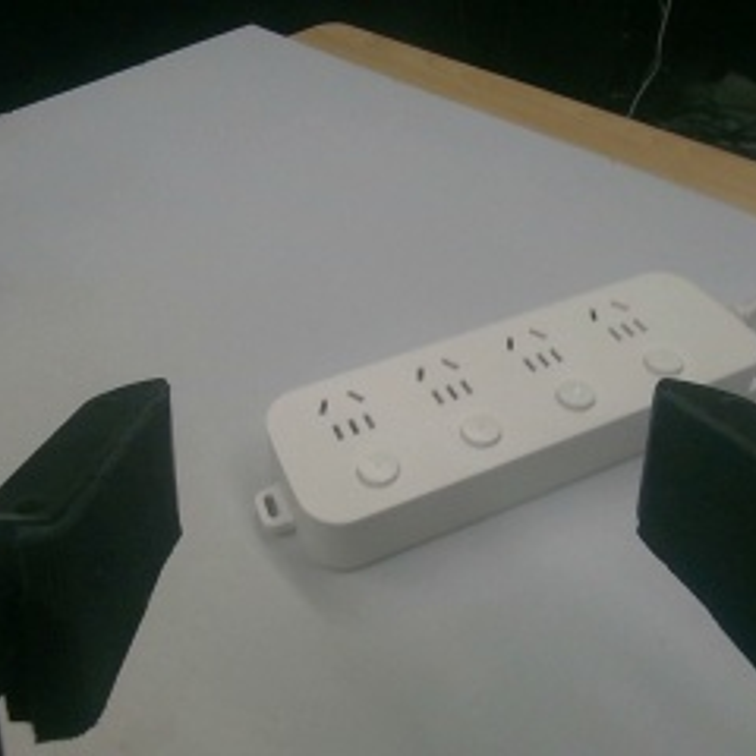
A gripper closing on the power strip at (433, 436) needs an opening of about 0.071 m.
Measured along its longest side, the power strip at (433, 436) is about 0.214 m.
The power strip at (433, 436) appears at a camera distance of 0.254 m.
